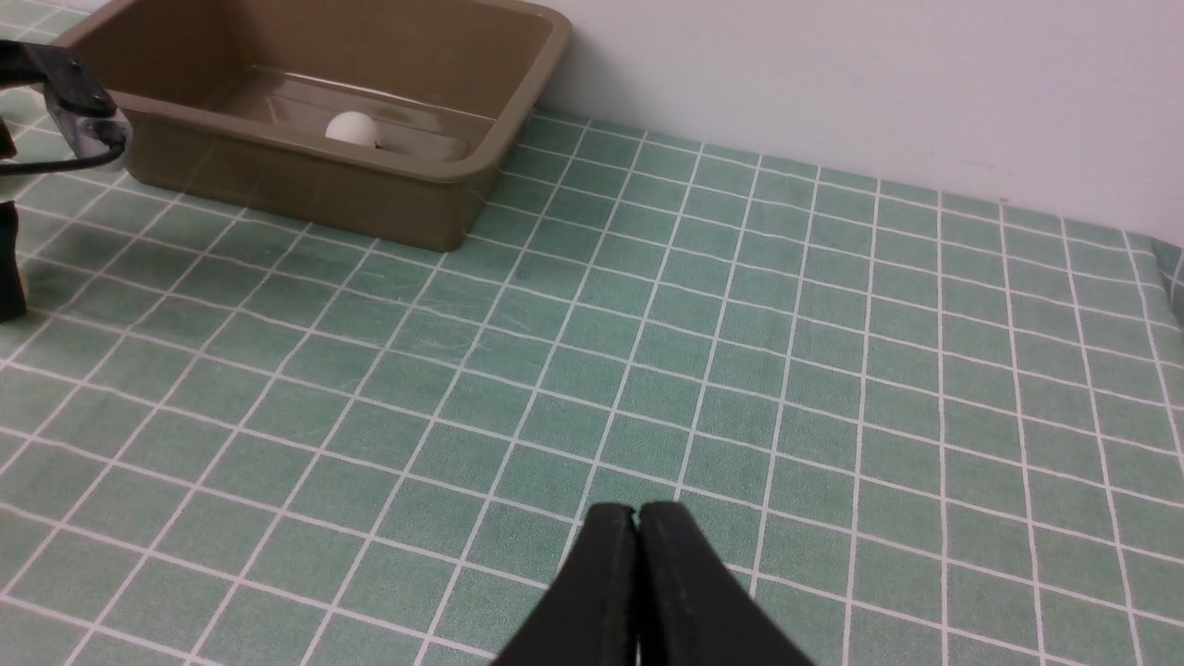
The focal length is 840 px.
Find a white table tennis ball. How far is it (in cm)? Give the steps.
Position in the image: (359, 123)
Opposite edges: (330, 122), (379, 133)
Span in the image = sqrt((379 - 330)^2 + (133 - 122)^2) = 50 px
True span ≈ 3.8 cm
Distance = focal length * true span / span in the image = 840 * 3.8 / 50 = 63.8 cm
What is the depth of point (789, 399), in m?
0.52
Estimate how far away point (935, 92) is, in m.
0.64
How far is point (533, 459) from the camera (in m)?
0.47
